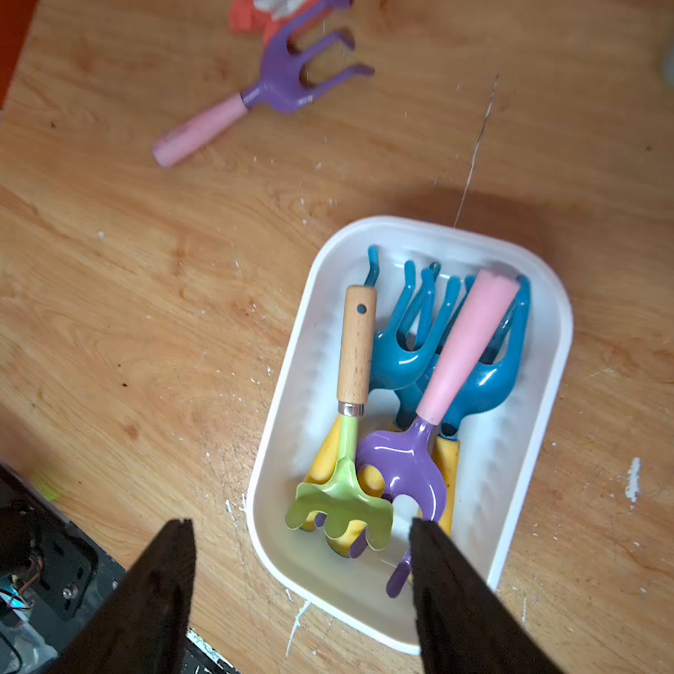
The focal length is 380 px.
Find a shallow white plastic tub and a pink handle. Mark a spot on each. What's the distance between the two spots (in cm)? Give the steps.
Shallow white plastic tub: at (502, 436), depth ~ 26.9 cm
Pink handle: at (195, 134), depth ~ 36.2 cm
Offset across the image ~ 34.8 cm
Depth offset = 36.2 - 26.9 = 9.3 cm
Straight-line distance = sqrt(offset across the image**2 + depth offset**2) = sqrt(34.8**2 + 9.3**2) = 36.0 cm
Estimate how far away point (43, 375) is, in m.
0.426
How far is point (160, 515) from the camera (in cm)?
36.9
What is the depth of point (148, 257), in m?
0.390
